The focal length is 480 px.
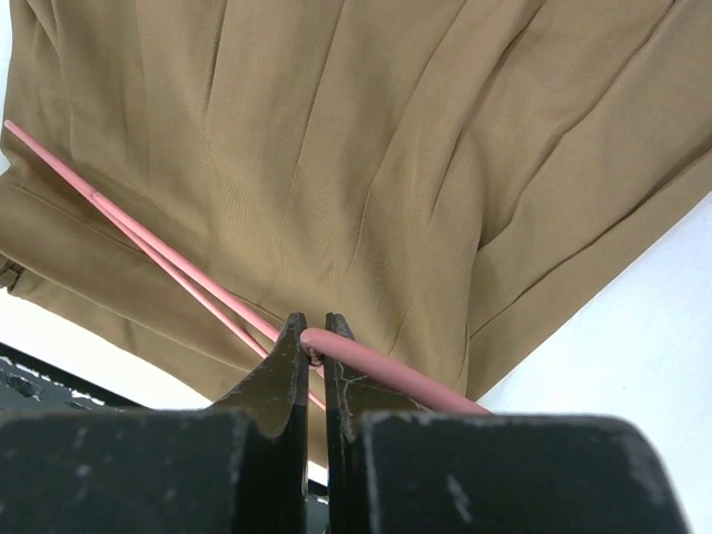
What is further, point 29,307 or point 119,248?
point 29,307

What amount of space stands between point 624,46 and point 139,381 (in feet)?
1.140

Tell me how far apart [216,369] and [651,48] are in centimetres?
29.7

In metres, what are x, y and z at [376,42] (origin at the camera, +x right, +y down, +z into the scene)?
(0.010, -0.116, 0.250)

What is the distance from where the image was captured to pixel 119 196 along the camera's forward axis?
275mm

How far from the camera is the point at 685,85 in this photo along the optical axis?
9.88 inches

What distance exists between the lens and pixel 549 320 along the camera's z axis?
0.924 feet

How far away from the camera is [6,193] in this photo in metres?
0.268

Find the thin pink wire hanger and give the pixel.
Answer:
(388, 373)

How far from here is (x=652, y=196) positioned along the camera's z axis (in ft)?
0.859

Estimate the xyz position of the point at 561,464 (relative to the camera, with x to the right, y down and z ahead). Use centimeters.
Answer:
(1.4, 1.3, 3.3)

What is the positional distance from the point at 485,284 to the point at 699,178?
0.387ft

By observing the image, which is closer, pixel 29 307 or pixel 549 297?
pixel 549 297

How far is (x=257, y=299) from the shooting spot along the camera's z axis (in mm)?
284

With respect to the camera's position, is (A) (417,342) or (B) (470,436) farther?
(A) (417,342)

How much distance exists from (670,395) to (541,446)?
0.315 meters

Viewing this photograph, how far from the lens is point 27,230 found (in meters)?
0.267

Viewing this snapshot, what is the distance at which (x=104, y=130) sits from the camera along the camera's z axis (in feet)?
0.854
